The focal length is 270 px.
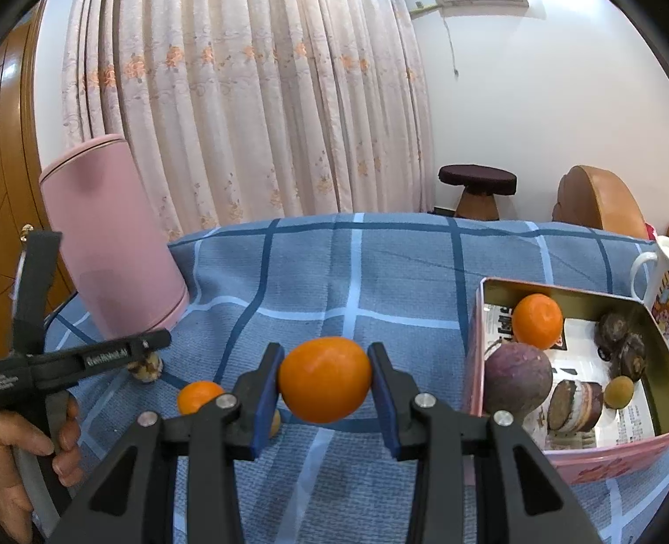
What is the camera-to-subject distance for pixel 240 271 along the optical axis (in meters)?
0.303

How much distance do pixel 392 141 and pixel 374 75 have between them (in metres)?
0.528

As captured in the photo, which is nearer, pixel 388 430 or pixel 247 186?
pixel 388 430

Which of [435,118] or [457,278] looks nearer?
[457,278]

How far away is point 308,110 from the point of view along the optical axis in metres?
1.119

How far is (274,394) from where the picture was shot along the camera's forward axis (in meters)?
0.094

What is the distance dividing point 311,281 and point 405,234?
0.354 feet

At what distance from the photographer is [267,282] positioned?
0.944ft

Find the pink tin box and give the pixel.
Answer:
[594,460]

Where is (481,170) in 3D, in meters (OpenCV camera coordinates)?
(1.155, -0.798, 1.769)

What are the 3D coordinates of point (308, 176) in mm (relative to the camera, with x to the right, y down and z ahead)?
(-128, -484, 1302)

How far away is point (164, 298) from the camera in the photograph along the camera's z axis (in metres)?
0.259

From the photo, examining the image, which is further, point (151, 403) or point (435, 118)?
point (435, 118)

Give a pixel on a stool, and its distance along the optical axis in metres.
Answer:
(478, 188), 1.676 metres

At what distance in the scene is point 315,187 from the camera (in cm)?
131.8

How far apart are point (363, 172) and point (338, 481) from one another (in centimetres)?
166.1

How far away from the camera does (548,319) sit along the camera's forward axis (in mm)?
154

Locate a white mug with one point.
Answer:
(659, 281)

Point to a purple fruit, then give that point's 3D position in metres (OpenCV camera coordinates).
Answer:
[517, 379], at (0.102, 0.058, 0.114)

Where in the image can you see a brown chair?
(599, 201)

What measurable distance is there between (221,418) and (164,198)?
3.217 feet

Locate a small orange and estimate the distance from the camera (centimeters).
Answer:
(198, 395), 14.5 centimeters

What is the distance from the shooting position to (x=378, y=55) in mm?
1432
